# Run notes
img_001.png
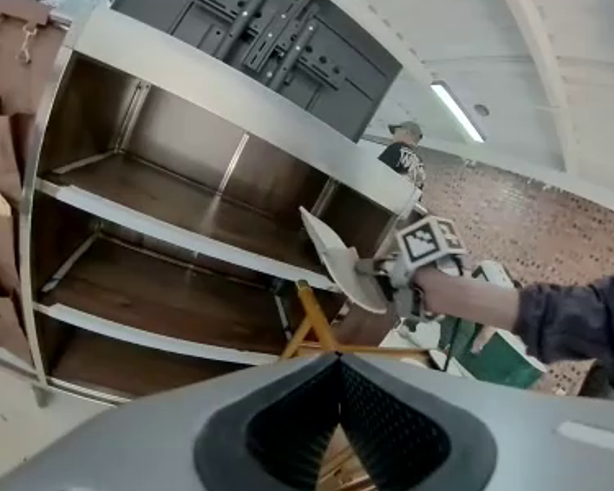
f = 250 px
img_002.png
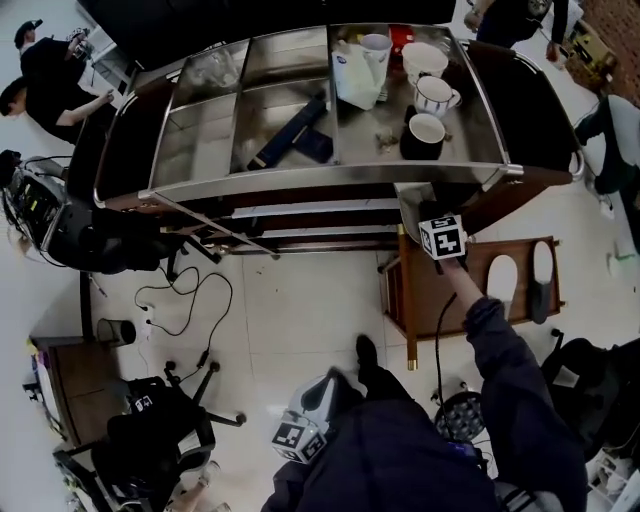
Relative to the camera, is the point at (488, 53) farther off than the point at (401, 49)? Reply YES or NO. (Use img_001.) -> NO
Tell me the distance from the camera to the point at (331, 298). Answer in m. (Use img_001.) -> about 0.68 meters
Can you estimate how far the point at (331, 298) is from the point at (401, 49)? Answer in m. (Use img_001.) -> about 3.47 meters
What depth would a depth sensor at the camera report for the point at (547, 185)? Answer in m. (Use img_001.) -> about 2.55 meters
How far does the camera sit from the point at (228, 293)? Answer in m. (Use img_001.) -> about 0.88 meters
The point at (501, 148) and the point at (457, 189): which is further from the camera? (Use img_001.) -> the point at (457, 189)
